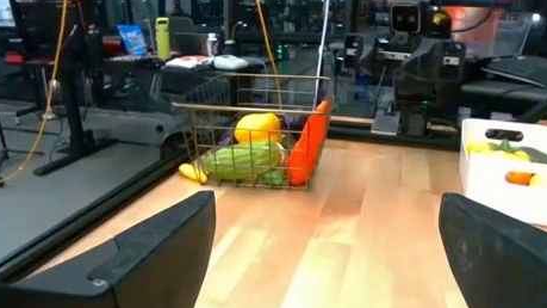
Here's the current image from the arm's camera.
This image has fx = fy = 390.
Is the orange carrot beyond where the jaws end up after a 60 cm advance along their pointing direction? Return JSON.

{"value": false}

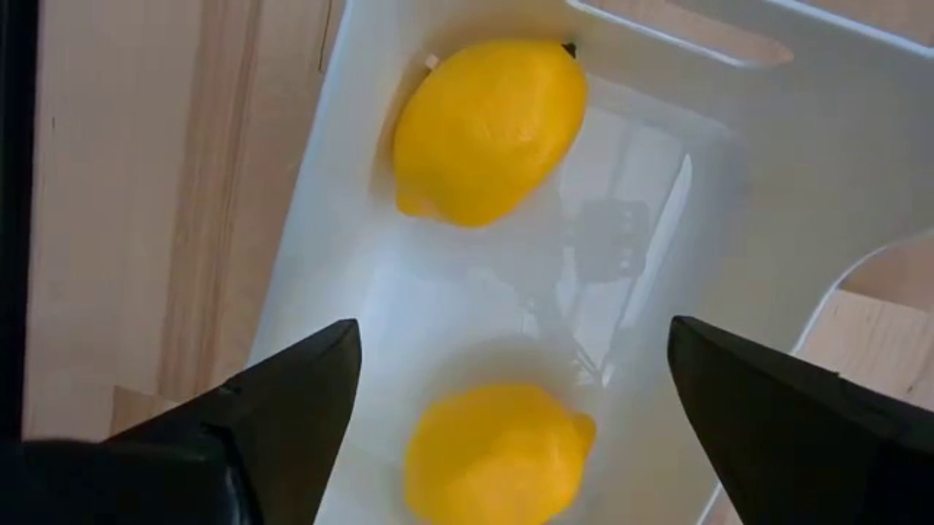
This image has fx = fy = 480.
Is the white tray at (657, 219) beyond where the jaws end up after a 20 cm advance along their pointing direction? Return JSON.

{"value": false}

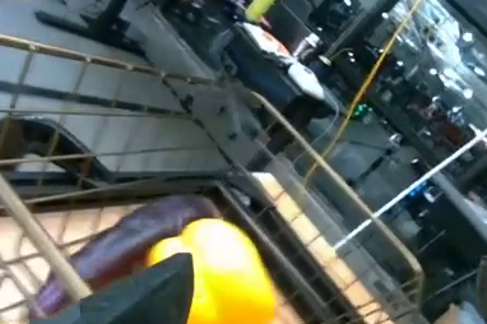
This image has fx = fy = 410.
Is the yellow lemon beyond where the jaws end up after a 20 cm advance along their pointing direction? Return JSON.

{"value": false}

